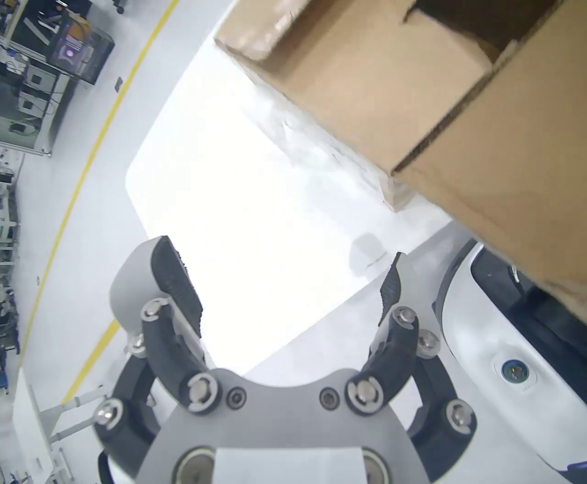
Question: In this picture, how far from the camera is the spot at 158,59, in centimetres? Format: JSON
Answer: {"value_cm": 153.3}

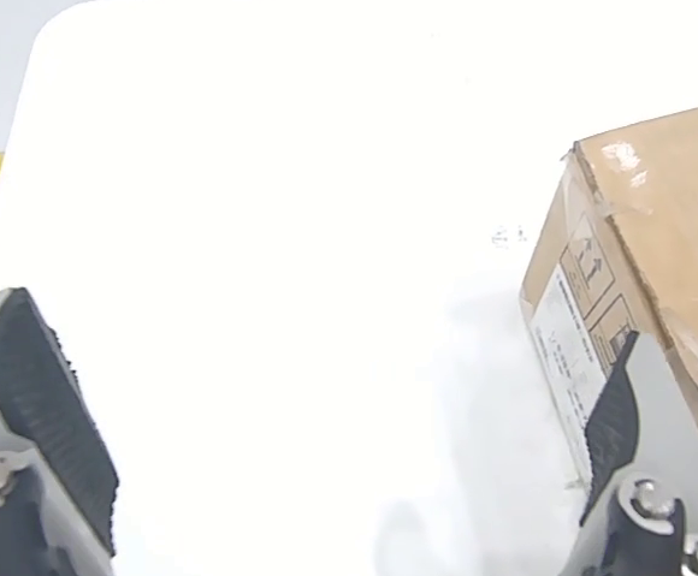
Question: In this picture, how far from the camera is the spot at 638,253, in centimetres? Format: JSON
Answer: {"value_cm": 21.1}

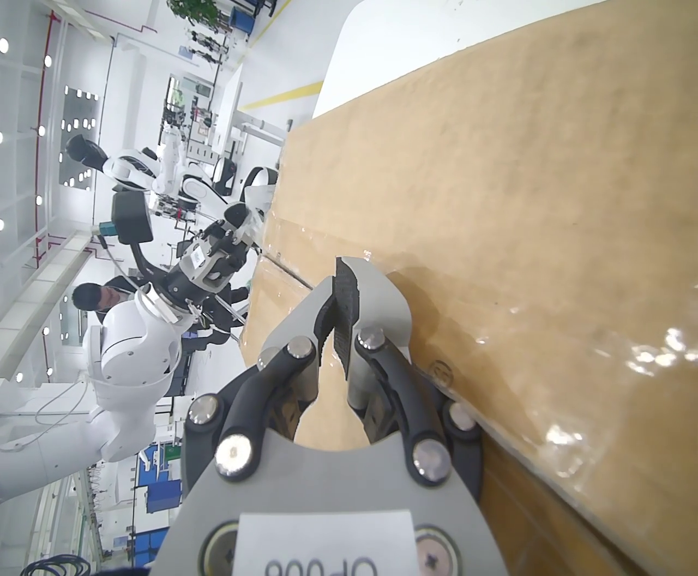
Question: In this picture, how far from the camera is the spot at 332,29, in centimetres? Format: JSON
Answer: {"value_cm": 196.0}

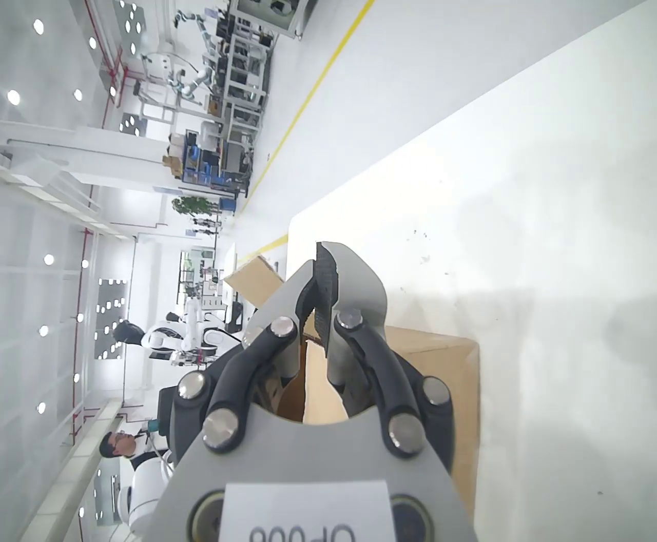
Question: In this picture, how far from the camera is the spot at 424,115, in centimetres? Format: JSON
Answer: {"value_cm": 113.8}

